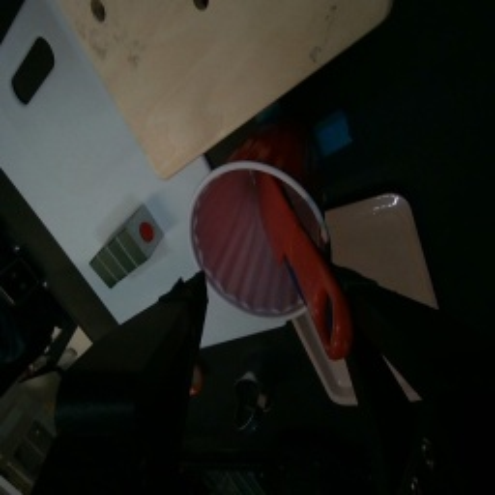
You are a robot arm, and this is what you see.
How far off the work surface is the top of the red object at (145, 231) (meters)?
0.025 m.
